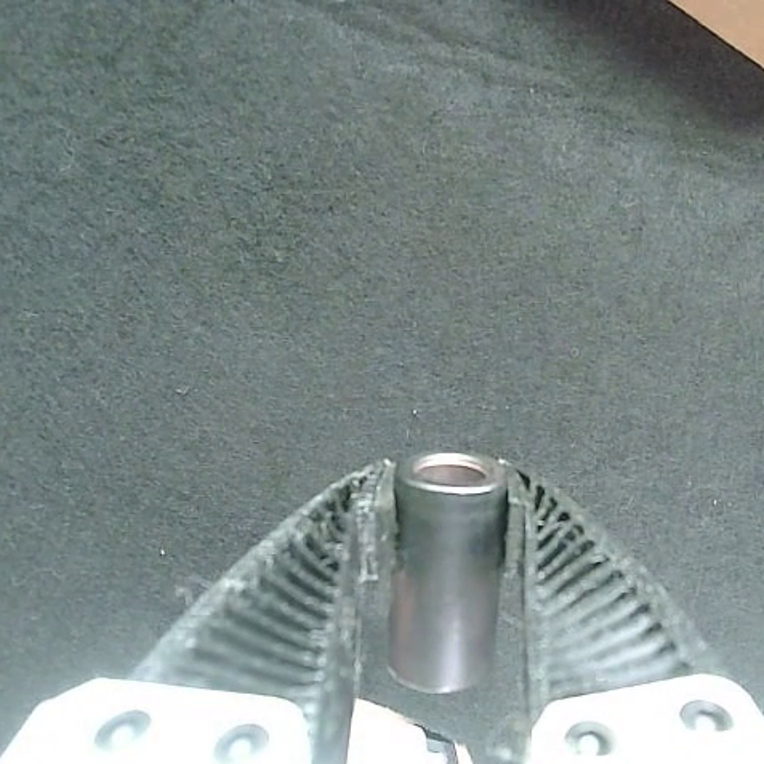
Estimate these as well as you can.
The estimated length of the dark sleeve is 0.04 metres.
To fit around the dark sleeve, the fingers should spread 0.02 metres.
